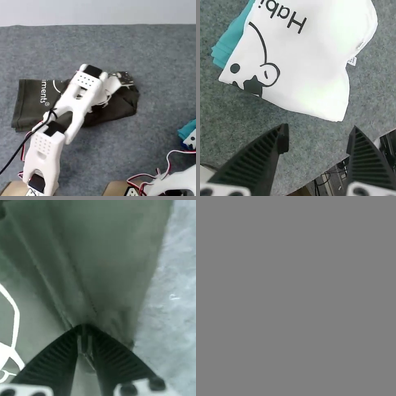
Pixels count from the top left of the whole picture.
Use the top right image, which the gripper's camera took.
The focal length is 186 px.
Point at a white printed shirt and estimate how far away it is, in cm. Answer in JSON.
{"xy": [301, 61], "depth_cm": 21.0}
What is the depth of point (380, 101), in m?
0.333
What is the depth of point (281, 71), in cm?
20.6
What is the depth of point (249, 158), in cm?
9.5
